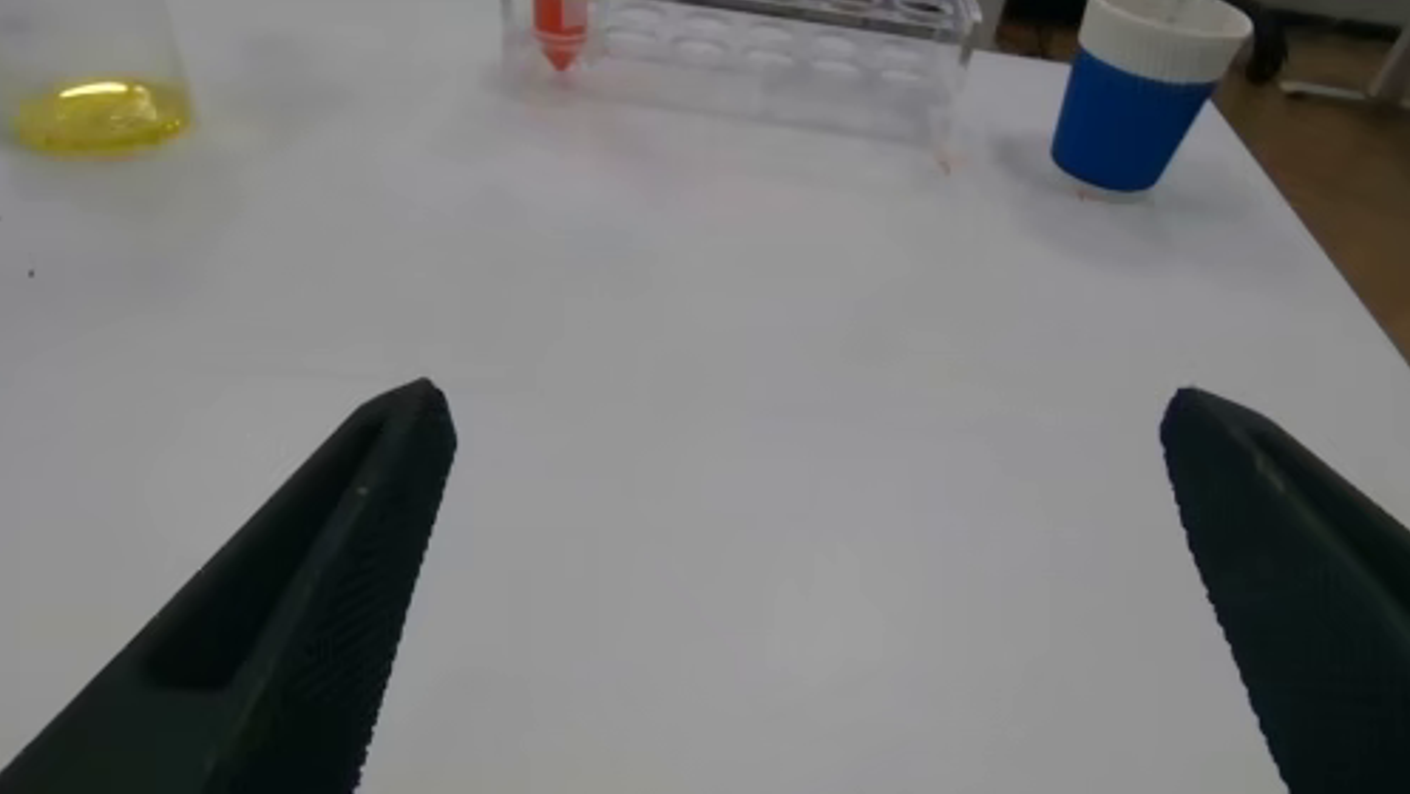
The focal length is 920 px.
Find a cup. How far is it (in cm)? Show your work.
Pixel: (1164, 35)
Edge pixels: (1074, 72), (1204, 102)
Apparent size = sqrt((1204 - 1074)^2 + (102 - 72)^2) = 133 px
Physical size: about 6.3 cm
Depth = focal length * physical size / apparent size = 920 * 6.3 / 133 = 43.6 cm
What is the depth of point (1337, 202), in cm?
222.6
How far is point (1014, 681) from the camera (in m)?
0.267
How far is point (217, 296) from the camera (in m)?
0.347
